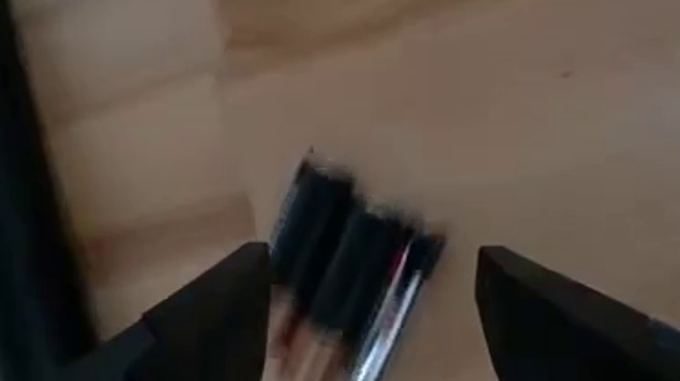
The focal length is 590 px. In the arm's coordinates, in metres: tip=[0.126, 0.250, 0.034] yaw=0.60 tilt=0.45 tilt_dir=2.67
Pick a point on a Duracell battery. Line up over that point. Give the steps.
Duracell battery: pixel (376, 234)
Spot straight below the gripper: (392, 250)
Error right in the image ≈ -0.004 m
Error up in the image ≈ 0.004 m
Image right, in the arm's axes = (cos(yaw), sin(yaw)) = (cos(0.60), sin(0.60)) = (0.825, 0.565)
Image up, in the arm's axes = (-sin(yaw), cos(yaw)) = (-0.565, 0.825)
Move = error right × image right + error up × image up = -0.004 × (0.825, 0.565) + 0.004 × (-0.565, 0.825) = (-0.006, 0.001) m
New position = tip + move = (0.126, 0.250) + (-0.006, 0.001) = (0.120, 0.251) m
Distance to move = √((-0.006)² + 0.001²) = 0.006 m
Lined up already (within 0.02 m)? 0.006 < 0.02, so yes
